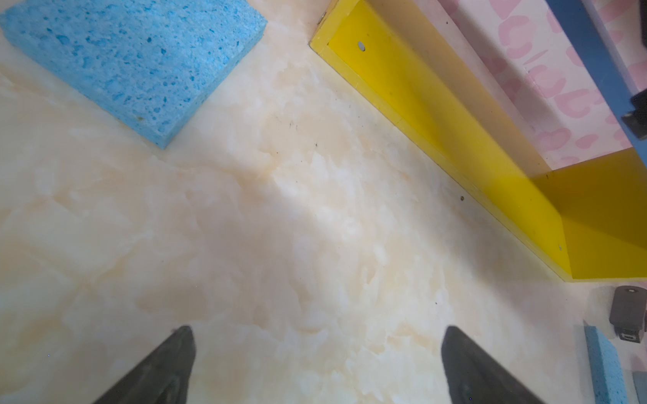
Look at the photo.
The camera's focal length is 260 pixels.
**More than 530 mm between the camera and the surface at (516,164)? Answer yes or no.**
no

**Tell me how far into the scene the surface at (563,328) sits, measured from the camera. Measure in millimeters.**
approx. 373 mm

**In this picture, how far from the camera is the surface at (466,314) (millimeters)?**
approx. 256 mm

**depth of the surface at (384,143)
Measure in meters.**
approx. 0.252 m

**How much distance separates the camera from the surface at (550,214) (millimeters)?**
approx. 433 mm

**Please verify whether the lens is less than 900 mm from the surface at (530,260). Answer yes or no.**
yes

